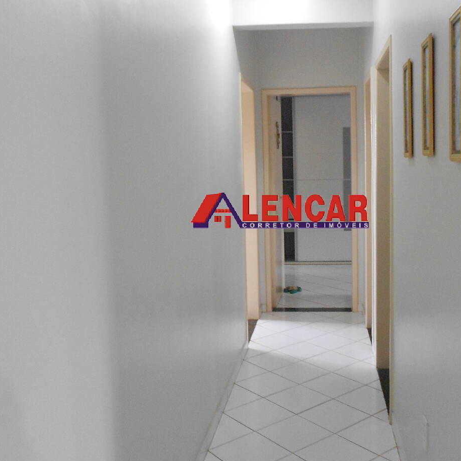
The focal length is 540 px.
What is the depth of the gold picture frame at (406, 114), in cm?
226.4
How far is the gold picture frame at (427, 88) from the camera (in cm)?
181.8
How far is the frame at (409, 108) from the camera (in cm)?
226.4
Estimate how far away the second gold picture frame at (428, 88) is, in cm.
181.8
